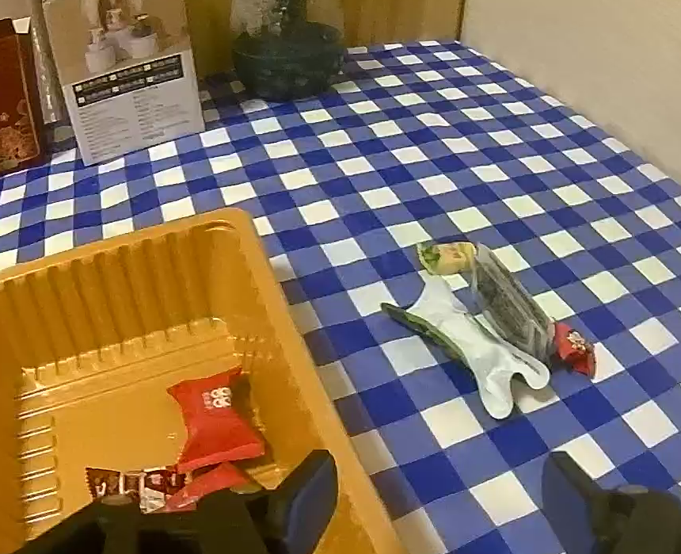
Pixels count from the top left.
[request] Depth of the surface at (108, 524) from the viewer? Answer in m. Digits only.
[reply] 0.085
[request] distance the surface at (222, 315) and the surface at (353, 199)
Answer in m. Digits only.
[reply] 0.165
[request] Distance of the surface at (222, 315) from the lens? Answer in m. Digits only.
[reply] 0.394
